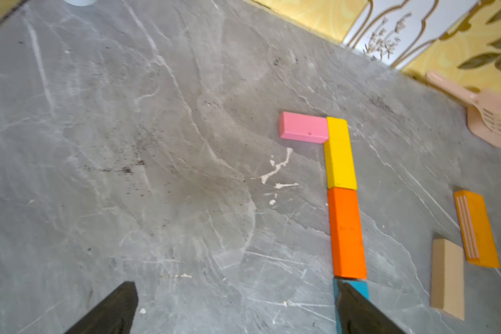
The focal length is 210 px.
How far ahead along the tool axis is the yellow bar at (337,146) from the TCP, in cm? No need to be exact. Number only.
18
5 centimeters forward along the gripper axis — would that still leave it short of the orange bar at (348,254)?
Yep
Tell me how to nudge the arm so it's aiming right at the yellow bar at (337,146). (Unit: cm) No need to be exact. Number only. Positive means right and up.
[13, 1]
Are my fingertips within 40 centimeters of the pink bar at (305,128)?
Yep
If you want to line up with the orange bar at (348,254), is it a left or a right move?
right
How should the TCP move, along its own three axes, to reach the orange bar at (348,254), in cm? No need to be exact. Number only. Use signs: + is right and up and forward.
[12, -8, 10]
